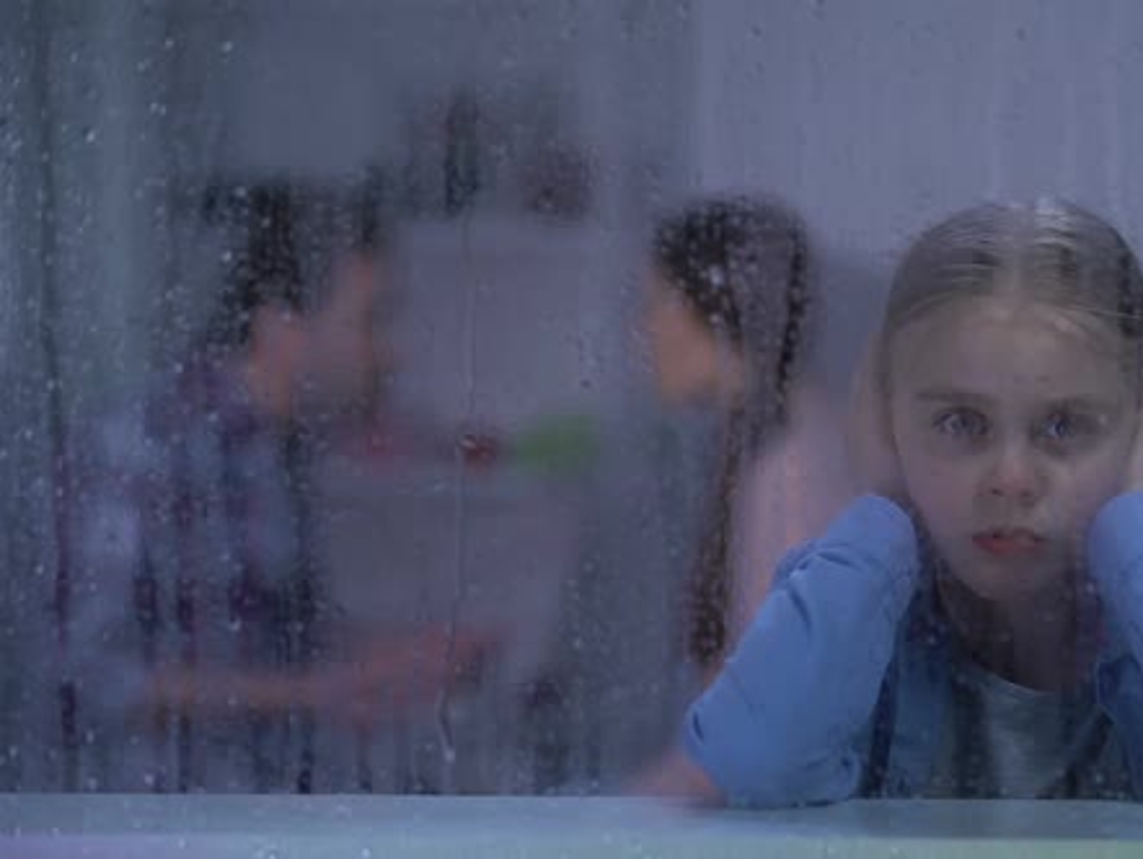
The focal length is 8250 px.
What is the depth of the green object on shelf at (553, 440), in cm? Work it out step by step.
Endpoints: (507, 445), (600, 445)
Actual size ≈ 5.0 cm
Size in pixels = 600 - 507 = 93 px
Distance from the camera = focal length × actual size / size in pixels = 8250 × 5.0 / 93 = 443.5 cm
